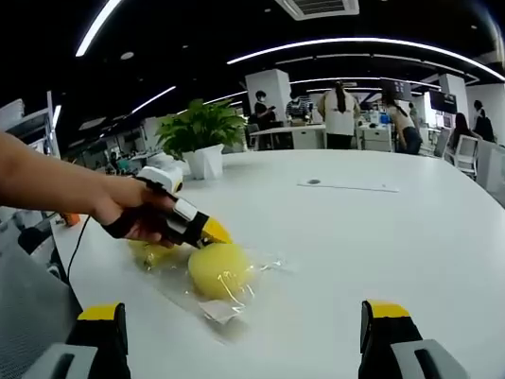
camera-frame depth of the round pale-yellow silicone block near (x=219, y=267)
It's 23.2 cm away.
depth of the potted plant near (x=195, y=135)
It's 70.0 cm away.
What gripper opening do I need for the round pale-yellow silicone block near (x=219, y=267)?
About 7.5 cm.
